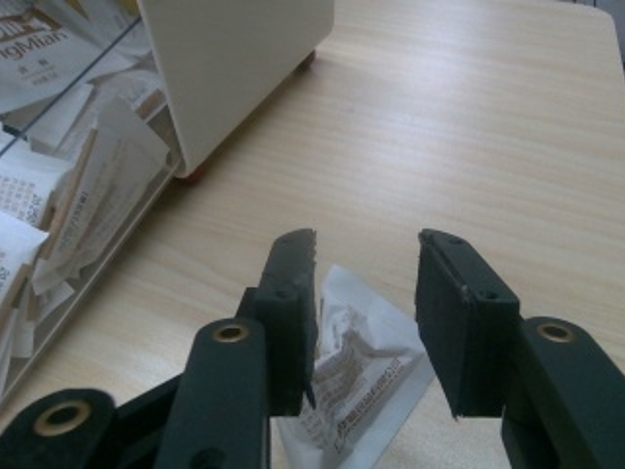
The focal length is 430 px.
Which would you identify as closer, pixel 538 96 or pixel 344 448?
pixel 344 448

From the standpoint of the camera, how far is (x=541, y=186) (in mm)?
207

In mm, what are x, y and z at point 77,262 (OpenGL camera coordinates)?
(-79, -9, -145)

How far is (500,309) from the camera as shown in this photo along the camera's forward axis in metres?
0.070

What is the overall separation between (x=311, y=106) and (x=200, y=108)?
0.304 feet

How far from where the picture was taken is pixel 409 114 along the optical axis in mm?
246

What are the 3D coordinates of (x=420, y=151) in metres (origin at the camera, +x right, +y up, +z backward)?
(0.058, 0.044, -0.224)

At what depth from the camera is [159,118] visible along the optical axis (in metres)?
0.158

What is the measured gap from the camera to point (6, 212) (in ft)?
0.448

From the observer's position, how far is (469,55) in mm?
292

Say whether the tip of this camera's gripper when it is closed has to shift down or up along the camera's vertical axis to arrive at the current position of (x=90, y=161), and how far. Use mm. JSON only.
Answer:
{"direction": "up", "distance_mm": 30}

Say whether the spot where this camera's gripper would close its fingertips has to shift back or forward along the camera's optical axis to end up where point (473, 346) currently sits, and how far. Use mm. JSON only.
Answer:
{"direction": "back", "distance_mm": 40}

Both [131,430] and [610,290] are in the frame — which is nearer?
[131,430]

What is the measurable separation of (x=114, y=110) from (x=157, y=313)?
75 mm

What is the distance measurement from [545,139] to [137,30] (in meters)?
0.210

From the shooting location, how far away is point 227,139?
231 millimetres

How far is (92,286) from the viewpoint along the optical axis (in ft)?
0.561

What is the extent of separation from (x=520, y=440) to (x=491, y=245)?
0.422 ft

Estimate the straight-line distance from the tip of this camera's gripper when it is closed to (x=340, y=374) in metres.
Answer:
0.039

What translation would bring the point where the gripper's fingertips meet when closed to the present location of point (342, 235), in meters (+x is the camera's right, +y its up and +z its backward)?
(0.001, 0.006, -0.075)

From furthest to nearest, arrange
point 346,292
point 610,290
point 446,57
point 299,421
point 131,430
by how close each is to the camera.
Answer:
point 446,57 → point 610,290 → point 346,292 → point 299,421 → point 131,430

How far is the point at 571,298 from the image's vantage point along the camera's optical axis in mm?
165

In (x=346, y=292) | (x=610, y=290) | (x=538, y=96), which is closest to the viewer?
(x=346, y=292)

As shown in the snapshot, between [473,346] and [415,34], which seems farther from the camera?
[415,34]

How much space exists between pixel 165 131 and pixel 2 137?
5.1cm

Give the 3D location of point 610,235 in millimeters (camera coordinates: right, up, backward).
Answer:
(135, 0, -186)

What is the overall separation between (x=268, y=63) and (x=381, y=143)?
2.81 inches
